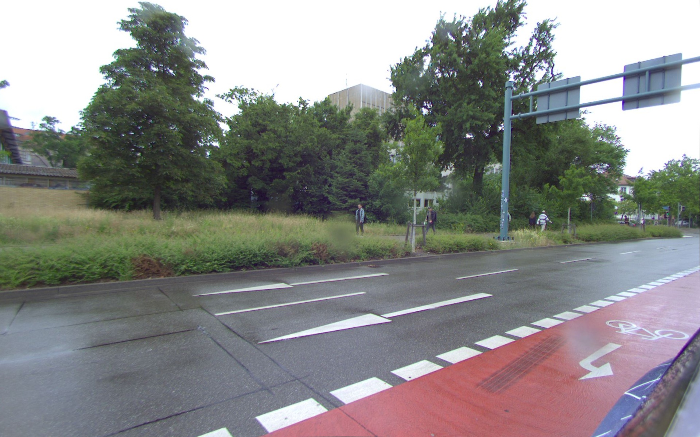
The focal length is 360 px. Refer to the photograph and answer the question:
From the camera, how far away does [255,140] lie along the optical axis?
27035 millimetres

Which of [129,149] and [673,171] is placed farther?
[673,171]

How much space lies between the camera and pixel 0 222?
1212 centimetres

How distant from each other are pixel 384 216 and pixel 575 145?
953 inches

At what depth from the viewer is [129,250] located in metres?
7.72

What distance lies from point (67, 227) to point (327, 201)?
61.8 feet

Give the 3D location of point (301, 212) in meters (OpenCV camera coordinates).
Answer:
(-3.40, -0.16, 28.10)

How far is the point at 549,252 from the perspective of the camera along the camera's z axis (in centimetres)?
1570

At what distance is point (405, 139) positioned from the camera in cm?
1321

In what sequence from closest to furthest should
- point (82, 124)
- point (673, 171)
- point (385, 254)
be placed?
point (385, 254) < point (82, 124) < point (673, 171)

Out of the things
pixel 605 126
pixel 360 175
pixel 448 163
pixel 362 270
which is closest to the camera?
pixel 362 270

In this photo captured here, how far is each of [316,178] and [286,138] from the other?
12.9 feet

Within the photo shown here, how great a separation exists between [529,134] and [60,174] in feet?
114

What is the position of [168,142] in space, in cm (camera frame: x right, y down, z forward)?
(-824, -324, 1689)

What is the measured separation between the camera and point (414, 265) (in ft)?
36.5

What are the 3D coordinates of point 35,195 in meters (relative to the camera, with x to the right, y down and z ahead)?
(-19.73, -1.19, 23.05)

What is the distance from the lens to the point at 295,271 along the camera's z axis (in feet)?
31.4

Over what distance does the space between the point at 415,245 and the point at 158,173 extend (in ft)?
42.6

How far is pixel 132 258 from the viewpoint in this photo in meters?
7.81

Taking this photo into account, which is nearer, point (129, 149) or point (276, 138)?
point (129, 149)

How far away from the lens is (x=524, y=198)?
30.2 metres

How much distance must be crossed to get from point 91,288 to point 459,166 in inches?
1097

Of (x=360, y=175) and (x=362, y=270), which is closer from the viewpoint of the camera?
(x=362, y=270)
